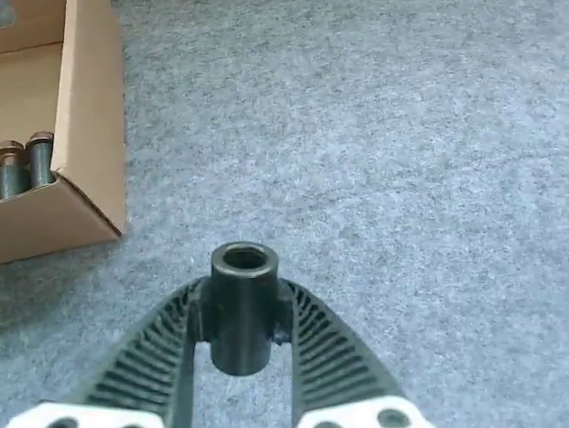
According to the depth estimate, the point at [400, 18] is 298 millimetres from the camera.
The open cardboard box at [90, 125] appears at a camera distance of 209 millimetres.
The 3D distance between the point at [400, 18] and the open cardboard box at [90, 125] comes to 225 millimetres.
